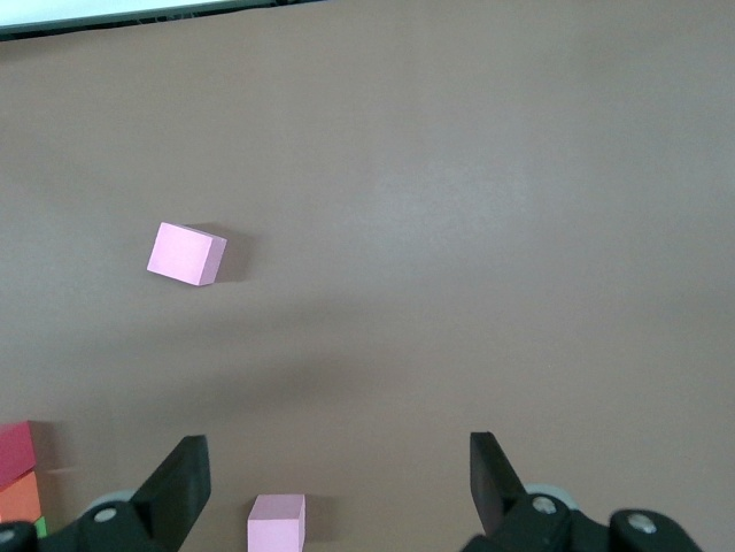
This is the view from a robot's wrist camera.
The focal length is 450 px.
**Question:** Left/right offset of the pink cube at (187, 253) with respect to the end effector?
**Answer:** Left: 7.8 in

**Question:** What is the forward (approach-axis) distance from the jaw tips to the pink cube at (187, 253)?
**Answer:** 14.2 in

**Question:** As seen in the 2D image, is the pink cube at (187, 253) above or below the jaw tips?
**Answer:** Above

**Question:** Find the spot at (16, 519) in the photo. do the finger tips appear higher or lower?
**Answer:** Higher

